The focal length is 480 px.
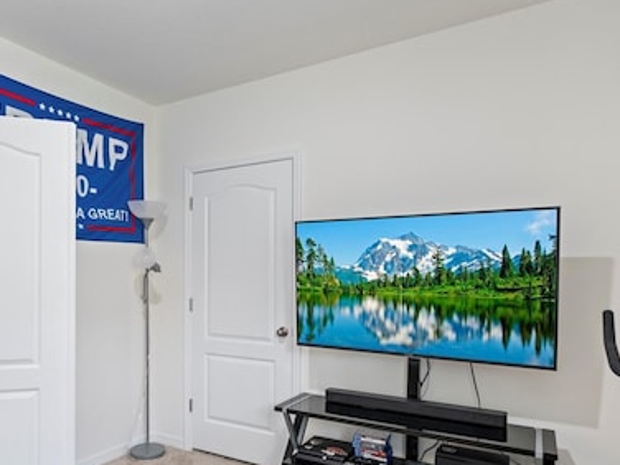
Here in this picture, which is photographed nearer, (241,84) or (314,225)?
(314,225)

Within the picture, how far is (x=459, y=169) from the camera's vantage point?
109 inches

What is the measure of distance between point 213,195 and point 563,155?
208cm

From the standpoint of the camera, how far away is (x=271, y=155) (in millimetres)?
3263

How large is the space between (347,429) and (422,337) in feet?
2.78

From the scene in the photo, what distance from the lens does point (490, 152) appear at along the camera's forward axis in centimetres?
273

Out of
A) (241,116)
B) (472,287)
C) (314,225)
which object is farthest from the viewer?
(241,116)

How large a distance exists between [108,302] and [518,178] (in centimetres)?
261

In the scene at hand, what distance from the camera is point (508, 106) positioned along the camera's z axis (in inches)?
107

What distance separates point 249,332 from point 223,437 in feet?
2.61

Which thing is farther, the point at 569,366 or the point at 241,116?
the point at 241,116

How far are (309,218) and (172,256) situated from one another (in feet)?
3.75

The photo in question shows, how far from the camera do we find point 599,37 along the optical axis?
2563 millimetres

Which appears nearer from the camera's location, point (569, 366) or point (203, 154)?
point (569, 366)

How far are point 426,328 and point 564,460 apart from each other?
2.92ft

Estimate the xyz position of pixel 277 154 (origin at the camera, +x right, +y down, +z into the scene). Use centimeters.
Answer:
(-23, -51, 325)

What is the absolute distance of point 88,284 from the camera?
3040 millimetres

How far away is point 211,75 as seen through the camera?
3235mm

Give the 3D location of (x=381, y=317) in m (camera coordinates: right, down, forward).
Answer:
(0.36, 0.45, 2.58)

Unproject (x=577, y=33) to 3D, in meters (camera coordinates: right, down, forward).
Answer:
(1.23, -0.92, 2.60)

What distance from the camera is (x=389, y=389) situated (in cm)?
280

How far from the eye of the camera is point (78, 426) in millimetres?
2876

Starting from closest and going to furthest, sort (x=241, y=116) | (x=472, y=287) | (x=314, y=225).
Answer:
(x=472, y=287) < (x=314, y=225) < (x=241, y=116)
